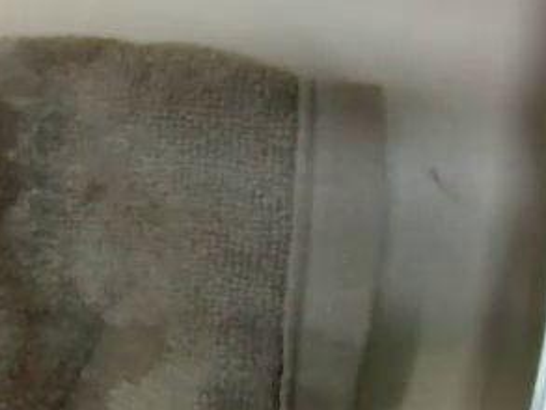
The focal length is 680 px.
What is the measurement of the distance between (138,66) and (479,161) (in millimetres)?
84

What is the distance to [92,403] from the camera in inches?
6.61

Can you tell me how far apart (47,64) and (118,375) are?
0.271 feet

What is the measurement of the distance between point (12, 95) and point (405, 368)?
0.122 meters

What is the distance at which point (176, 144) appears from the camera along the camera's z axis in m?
0.161

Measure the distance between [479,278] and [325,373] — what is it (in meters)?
0.044

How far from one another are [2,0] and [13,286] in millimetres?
79

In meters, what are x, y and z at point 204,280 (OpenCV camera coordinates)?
(-0.016, 0.018, 0.162)

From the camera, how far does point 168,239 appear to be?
0.163 meters

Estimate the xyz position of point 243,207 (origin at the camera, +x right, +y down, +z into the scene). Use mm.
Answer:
(-7, 1, 160)

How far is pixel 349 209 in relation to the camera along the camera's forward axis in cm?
16.2

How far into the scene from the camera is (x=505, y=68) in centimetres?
15.4

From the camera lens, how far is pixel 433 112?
0.519ft

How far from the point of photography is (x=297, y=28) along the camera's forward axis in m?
0.161

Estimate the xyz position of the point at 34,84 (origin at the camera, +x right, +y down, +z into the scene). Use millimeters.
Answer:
(-60, -32, 166)

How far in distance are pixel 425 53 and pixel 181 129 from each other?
61 mm

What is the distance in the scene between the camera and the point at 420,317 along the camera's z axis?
0.162 m

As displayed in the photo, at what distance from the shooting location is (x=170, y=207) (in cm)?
16.2
